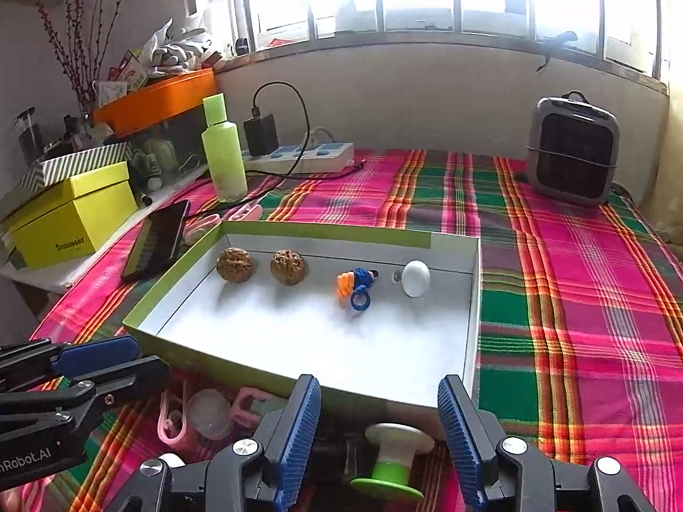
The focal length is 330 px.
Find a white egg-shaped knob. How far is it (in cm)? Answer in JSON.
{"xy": [415, 274], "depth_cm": 22.8}
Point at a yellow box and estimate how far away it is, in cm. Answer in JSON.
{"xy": [104, 202], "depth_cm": 37.8}
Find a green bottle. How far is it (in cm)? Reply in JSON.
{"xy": [219, 137], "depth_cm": 35.2}
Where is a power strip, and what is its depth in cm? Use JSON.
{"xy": [329, 156], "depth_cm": 43.8}
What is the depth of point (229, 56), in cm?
50.5
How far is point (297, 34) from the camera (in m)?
0.521
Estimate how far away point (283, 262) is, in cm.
24.8
